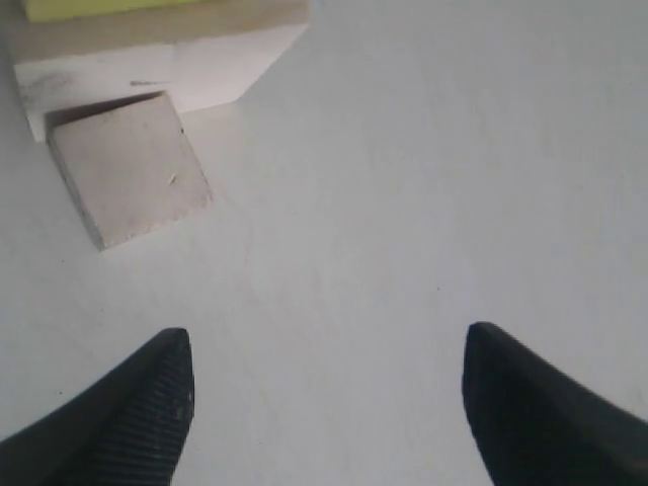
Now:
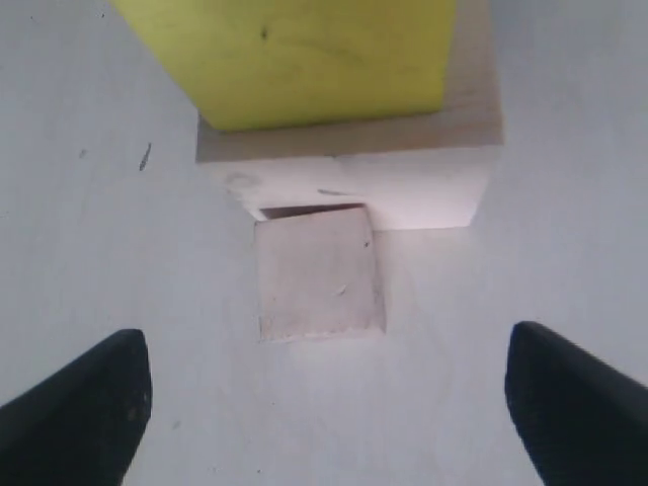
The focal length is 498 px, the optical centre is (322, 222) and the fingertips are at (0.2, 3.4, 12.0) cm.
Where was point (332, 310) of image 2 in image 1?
[168, 199]
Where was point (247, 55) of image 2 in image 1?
out of view
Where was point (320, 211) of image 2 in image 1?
[123, 105]
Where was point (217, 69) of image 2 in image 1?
out of view
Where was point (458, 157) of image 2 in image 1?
[277, 38]
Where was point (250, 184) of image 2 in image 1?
[61, 84]
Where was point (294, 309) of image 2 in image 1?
[129, 208]
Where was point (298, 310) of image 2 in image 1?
[134, 208]
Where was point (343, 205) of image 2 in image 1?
[145, 95]
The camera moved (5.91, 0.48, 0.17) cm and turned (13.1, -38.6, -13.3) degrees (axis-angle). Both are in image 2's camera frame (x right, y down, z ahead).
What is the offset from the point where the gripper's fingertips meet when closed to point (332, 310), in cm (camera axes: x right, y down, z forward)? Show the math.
Match in image 1: (168, 199)
Lens distortion: small
Without the rotation = (168, 199) rotated by (-13.1, 38.6, 13.3) degrees = (512, 324)
Disparity in x = 512 - 332 = 180 px
Pixels from centre = 512 - 322 = 190 px
Depth = (focal length * move right - pixels from centre * move ahead) / disparity = (498 * 5.91 - 190 * 0.17) / 180 = (2943.18 - 32.3) / 180 = 2910.88 / 180 = 16.2 cm
Right of the camera = (x - centre x) * depth / focal length = (332 - 322) * 16.2 / 498 = 0.3 cm
Down from the camera = (y - centre y) * depth / focal length = (310 - 222) * 16.2 / 498 = 2.9 cm
From the fingertips = (right, down, depth) - fingertips = (0.3, 2.9, 16.2) - (0.2, 3.4, 12.0) = (0.1, -0.5, 4.2) cm
Between the fingers? no
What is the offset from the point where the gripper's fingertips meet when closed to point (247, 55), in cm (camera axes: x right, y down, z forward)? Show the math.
Match in image 1: out of view, so can't triangulate
Estimated depth ≈ 10.1 cm
Right of the camera = (x - centre x) * depth / focal length = (247 - 322) * 10.1 / 498 = -1.5 cm
Down from the camera = (y - centre y) * depth / focal length = (55 - 222) * 10.1 / 498 = -3.4 cm
From the fingertips = (right, down, depth) - fingertips = (-1.5, -3.4, 10.1) - (0.2, 3.4, 12.0) = (-1.7, -6.8, -1.9) cm
Between the fingers? no
